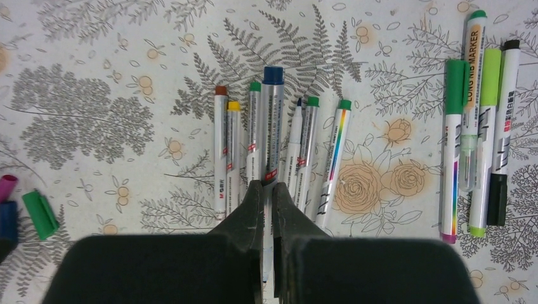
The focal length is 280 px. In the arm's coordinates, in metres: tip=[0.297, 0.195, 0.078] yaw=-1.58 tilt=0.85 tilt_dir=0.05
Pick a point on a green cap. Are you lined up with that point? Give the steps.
Green cap: at (456, 66)
Going straight down, the gripper lands at: (277, 175)
Offset right in the image ~ 0.134 m
Offset up in the image ~ 0.081 m
Image right, in the arm's axes = (cos(yaw), sin(yaw)) = (cos(-1.58), sin(-1.58)) = (-0.009, -1.000)
Image up, in the arm's axes = (-sin(yaw), cos(yaw)) = (1.000, -0.009)
Move = offset right * image right + offset up * image up = 0.134 * (-0.009, -1.000) + 0.081 * (1.000, -0.009) = (0.080, -0.135) m
Goal = tip + move = (0.297, 0.195) + (0.080, -0.135) = (0.377, 0.060) m
Distance to move = sqrt(0.080**2 + (-0.135)**2) = 0.157 m
Lined up (within 0.02 m)? 0.157 >= 0.02, so no
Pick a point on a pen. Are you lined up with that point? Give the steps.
Pen: at (492, 53)
Going straight down, the gripper lands at: (277, 175)
Offset right in the image ~ 0.159 m
Offset up in the image ~ 0.090 m
Image right, in the arm's axes = (cos(yaw), sin(yaw)) = (cos(-1.58), sin(-1.58)) = (-0.009, -1.000)
Image up, in the arm's axes = (-sin(yaw), cos(yaw)) = (1.000, -0.009)
Move = offset right * image right + offset up * image up = 0.159 * (-0.009, -1.000) + 0.090 * (1.000, -0.009) = (0.089, -0.160) m
Goal = tip + move = (0.297, 0.195) + (0.089, -0.160) = (0.386, 0.035) m
Distance to move = sqrt(0.089**2 + (-0.160)**2) = 0.183 m
Lined up (within 0.02 m)? 0.183 >= 0.02, so no
